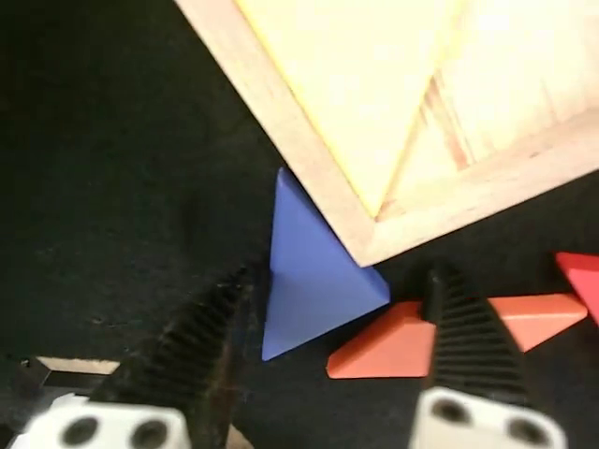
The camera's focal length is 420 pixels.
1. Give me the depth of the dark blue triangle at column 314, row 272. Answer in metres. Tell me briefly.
That's 0.112 m.
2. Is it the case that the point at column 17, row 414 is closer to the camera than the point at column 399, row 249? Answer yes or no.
no
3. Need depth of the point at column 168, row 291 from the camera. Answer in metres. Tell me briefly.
Depth: 0.126 m.
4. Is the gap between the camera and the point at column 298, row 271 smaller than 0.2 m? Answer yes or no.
yes
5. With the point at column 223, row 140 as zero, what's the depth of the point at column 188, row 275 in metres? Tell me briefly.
0.021 m farther.
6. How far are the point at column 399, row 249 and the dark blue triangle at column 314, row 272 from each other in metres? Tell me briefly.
They're about 0.023 m apart.
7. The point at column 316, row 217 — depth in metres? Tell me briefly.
I'd say 0.105 m.
